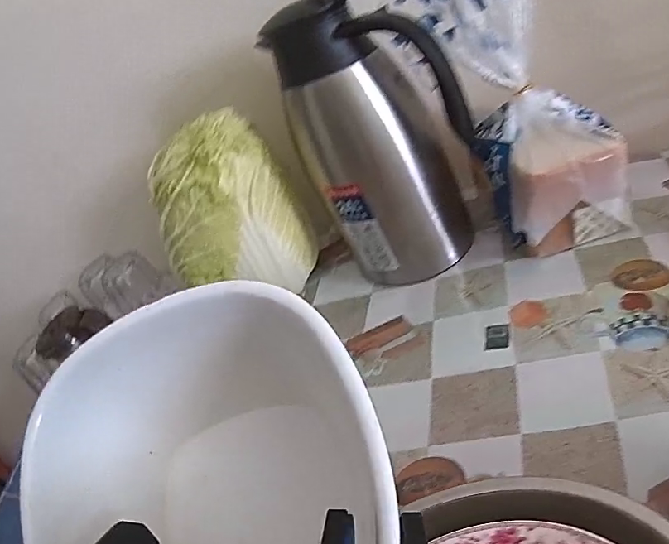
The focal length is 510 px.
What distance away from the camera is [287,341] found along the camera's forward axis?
140 millimetres

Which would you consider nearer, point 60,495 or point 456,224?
point 60,495

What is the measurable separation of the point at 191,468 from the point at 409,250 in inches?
13.28

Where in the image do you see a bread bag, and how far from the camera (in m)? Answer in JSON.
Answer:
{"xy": [565, 173], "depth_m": 0.370}

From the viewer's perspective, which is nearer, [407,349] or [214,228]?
[407,349]

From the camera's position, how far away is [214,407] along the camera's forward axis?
17.1 cm

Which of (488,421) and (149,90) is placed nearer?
(488,421)

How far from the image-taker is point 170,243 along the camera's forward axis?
18.96 inches

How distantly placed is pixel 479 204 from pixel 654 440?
0.312 meters

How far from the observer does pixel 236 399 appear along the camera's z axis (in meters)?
0.170

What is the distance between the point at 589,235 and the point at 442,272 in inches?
5.71

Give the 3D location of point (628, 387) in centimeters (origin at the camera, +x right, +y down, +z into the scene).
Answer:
(20.3, 7.1, 30.3)

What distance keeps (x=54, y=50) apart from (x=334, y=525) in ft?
2.154

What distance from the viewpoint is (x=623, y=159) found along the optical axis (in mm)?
373

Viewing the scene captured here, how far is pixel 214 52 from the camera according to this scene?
52.4cm

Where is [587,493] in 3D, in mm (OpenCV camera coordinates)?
(124, 103, 209)

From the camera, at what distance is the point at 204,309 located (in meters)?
0.145

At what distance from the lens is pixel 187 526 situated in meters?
0.156
